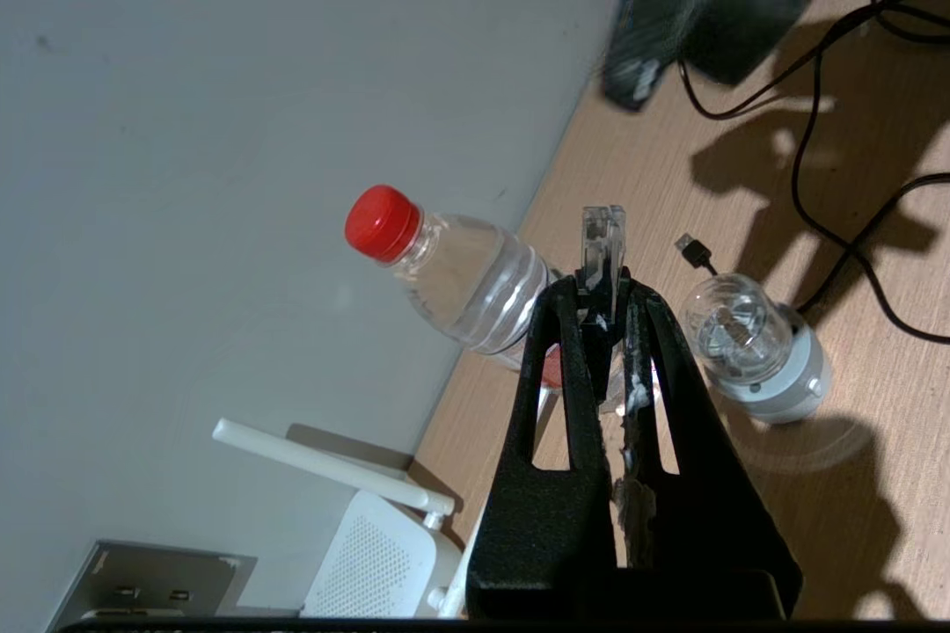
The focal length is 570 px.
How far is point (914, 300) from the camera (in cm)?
30.8
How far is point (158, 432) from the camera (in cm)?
36.2
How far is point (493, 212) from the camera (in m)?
0.527
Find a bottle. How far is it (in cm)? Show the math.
Location: (472, 275)
Edges: (422, 316), (467, 216)
Size in the image = √((467 - 422)² + (316 - 216)²) = 110 px
Physical size ≈ 5.4 cm
Distance = focal length × physical size / size in the image = 570 × 5.4 / 110 = 28.0 cm
